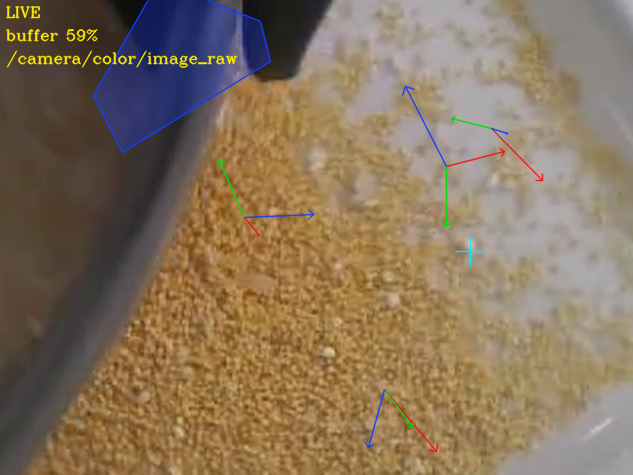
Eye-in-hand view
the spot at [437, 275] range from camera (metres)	0.221
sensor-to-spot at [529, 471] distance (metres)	0.220
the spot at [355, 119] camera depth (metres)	0.222
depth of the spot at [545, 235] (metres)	0.221
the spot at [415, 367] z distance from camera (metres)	0.220
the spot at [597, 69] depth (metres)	0.222
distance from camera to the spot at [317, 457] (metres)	0.220
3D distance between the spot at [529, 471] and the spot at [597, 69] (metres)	0.089
